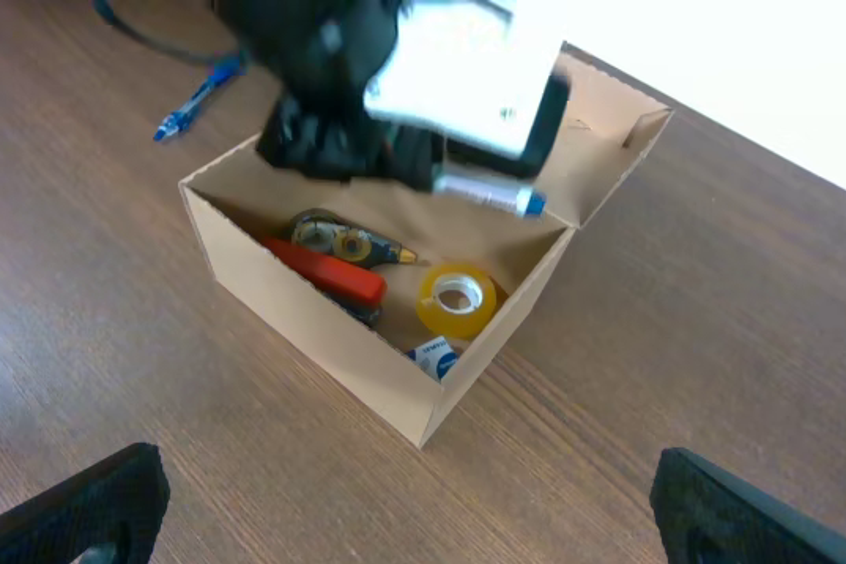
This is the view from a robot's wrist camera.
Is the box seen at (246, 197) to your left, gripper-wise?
Yes
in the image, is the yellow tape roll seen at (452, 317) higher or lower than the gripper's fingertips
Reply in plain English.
In the image, the yellow tape roll seen at (452, 317) appears higher than the gripper's fingertips.
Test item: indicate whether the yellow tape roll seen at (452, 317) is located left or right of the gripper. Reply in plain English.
For alignment with the yellow tape roll seen at (452, 317), the direction of travel is right.
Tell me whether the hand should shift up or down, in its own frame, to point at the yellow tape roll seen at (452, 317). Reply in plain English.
To aim directly at the yellow tape roll seen at (452, 317), the end effector must shift, in its own frame, down.
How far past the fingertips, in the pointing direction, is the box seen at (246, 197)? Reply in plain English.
The forward distance from the fingertips along the approach axis to the box seen at (246, 197) is 0.262 m.
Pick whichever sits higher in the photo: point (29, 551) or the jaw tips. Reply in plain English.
In the photo, the jaw tips appear higher than point (29, 551).
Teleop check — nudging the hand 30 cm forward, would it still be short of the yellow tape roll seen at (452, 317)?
No
